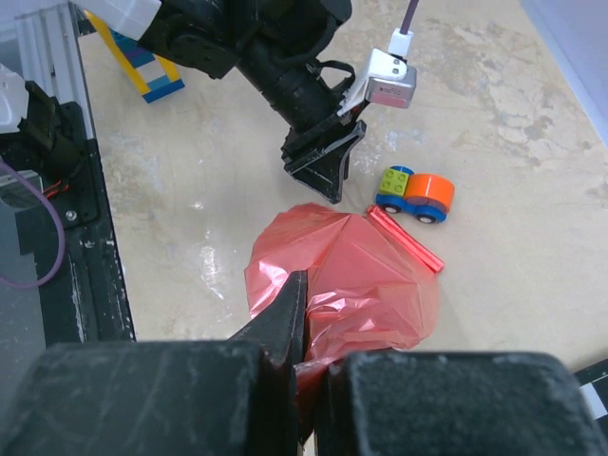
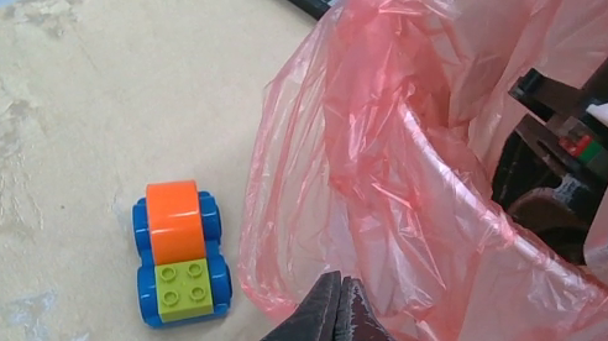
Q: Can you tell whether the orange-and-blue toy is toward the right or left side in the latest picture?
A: left
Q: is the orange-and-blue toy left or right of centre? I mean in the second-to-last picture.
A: right
